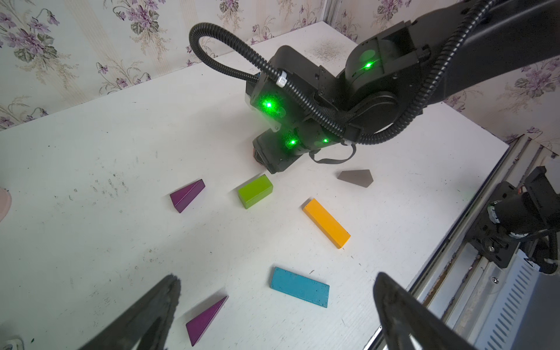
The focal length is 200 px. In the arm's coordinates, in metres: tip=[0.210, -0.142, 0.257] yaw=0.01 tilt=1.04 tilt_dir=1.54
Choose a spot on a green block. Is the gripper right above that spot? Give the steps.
Green block: at (257, 188)
Going straight down, the gripper lands at: (266, 299)
Gap right in the image ≈ -0.020 m
Gap up in the image ≈ 0.163 m
Image right, in the arm's axes = (cos(yaw), sin(yaw)) = (cos(0.01), sin(0.01)) = (1.000, 0.010)
Image up, in the arm's axes = (-sin(yaw), cos(yaw)) = (-0.010, 1.000)
Move = gap right × image right + gap up × image up = -0.020 × (1.000, 0.010) + 0.163 × (-0.010, 1.000) = (-0.022, 0.163) m
New position = tip + move = (0.210, -0.142) + (-0.022, 0.163) = (0.188, 0.021) m
Distance to move = √((-0.022)² + 0.163²) = 0.164 m
Lined up (within 0.02 m)? 0.164 ≥ 0.02, so no
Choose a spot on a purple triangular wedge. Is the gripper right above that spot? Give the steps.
Purple triangular wedge: at (183, 196)
Going straight down, the gripper lands at: (266, 299)
Gap right in the image ≈ -0.148 m
Gap up in the image ≈ 0.142 m
Image right, in the arm's axes = (cos(yaw), sin(yaw)) = (cos(0.01), sin(0.01)) = (1.000, 0.010)
Image up, in the arm's axes = (-sin(yaw), cos(yaw)) = (-0.010, 1.000)
Move = gap right × image right + gap up × image up = -0.148 × (1.000, 0.010) + 0.142 × (-0.010, 1.000) = (-0.149, 0.141) m
New position = tip + move = (0.210, -0.142) + (-0.149, 0.141) = (0.061, -0.001) m
Distance to move = √((-0.149)² + 0.141²) = 0.205 m
Lined up (within 0.02 m)? 0.205 ≥ 0.02, so no
